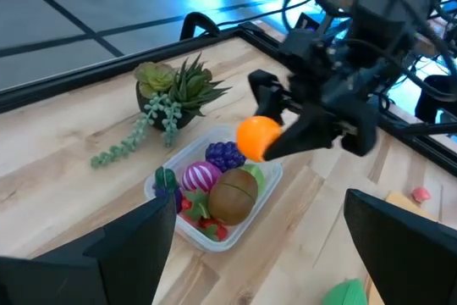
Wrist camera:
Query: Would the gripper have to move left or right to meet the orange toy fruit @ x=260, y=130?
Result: right
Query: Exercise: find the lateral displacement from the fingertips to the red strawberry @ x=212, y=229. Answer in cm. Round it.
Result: left by 3 centimetres
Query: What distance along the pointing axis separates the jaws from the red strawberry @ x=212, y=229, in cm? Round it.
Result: 16 centimetres
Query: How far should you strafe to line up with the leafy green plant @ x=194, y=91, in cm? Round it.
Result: left by 7 centimetres
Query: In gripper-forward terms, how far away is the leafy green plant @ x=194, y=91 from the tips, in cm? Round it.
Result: 30 centimetres
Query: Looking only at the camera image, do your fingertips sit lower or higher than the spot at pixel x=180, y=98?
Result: lower
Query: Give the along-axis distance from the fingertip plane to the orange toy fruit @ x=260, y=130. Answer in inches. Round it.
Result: 8 inches
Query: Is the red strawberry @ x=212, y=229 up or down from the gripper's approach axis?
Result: down
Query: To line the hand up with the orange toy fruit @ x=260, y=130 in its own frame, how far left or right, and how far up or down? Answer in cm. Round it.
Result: right by 2 centimetres / down by 2 centimetres
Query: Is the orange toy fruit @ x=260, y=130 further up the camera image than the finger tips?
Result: yes
